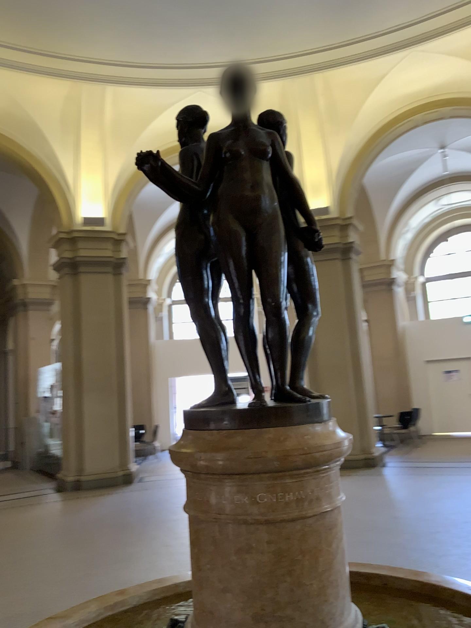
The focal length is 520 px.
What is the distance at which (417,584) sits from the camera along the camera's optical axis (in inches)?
81.8

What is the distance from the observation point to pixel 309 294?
171 cm

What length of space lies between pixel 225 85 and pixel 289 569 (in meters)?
1.30

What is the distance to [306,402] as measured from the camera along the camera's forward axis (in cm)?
141

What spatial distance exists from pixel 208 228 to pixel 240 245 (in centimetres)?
22

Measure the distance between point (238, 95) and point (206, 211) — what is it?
1.10 ft

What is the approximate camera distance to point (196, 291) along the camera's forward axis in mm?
1606

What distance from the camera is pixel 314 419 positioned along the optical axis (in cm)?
140

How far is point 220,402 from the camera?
1.50 meters

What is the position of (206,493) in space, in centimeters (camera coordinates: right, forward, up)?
(-8, 139, -48)

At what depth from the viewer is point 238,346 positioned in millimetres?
1475

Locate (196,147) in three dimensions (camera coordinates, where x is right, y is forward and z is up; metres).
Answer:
(-0.12, 1.63, 0.51)

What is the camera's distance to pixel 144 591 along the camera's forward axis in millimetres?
2199

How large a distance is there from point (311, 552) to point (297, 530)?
0.23 feet

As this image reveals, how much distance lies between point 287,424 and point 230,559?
367mm

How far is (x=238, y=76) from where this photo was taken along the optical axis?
1.49 meters

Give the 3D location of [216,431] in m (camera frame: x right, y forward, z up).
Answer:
(-0.05, 1.38, -0.31)
